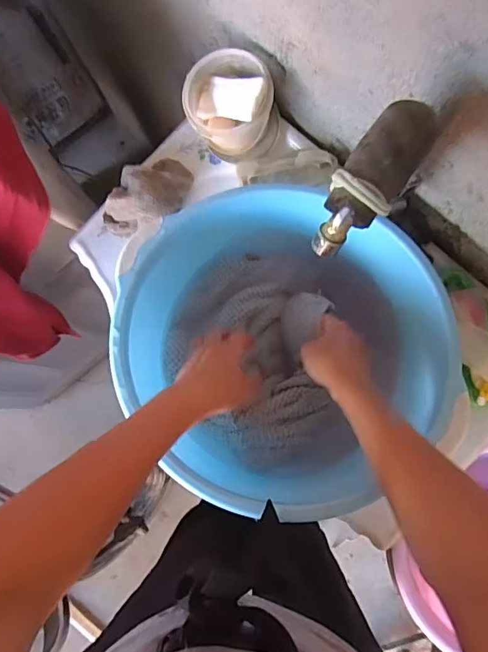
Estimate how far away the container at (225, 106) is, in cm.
62.9
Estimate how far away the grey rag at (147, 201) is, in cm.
66.3
